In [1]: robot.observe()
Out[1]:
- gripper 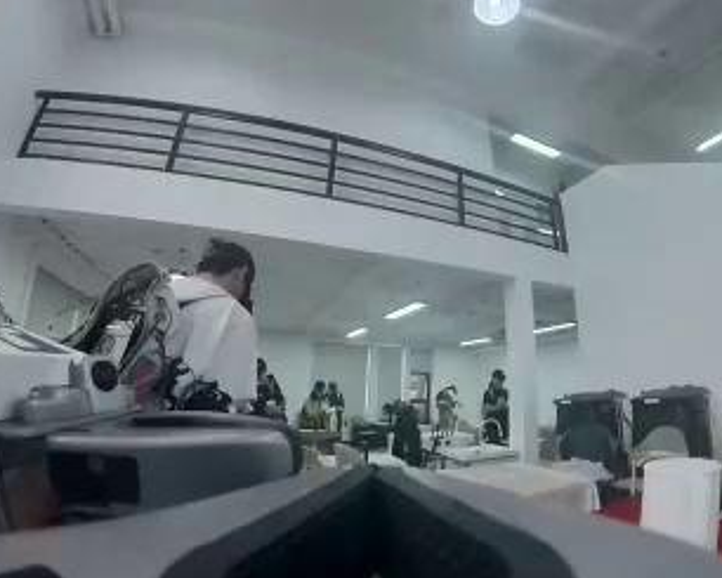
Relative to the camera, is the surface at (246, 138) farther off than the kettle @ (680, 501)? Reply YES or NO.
YES

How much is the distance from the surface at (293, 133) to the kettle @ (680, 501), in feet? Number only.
11.6

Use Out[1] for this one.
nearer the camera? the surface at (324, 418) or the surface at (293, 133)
surface at (293, 133)

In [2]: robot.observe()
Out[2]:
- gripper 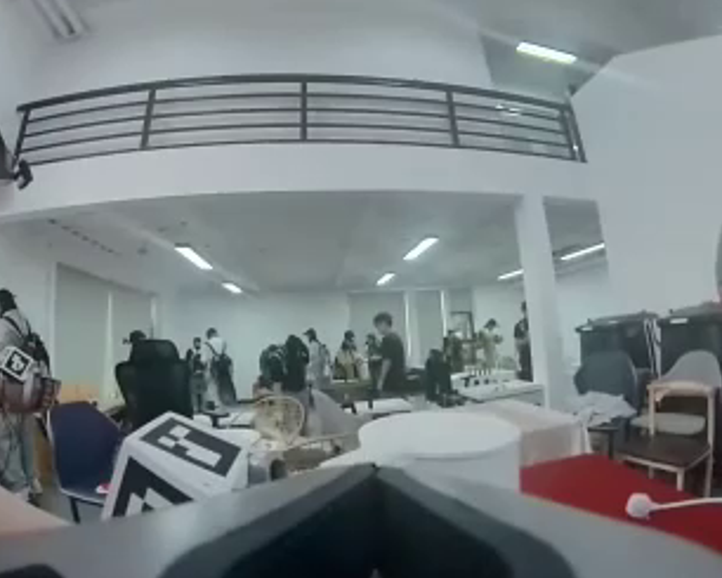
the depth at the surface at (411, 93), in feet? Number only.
10.3

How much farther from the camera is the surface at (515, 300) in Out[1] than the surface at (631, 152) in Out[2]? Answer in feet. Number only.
2.7

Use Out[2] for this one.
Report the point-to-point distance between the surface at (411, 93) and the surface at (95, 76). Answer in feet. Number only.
10.2

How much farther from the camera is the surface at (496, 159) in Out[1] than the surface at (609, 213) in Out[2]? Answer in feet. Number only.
4.0

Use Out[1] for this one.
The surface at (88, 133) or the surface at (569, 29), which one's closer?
surface at (88, 133)

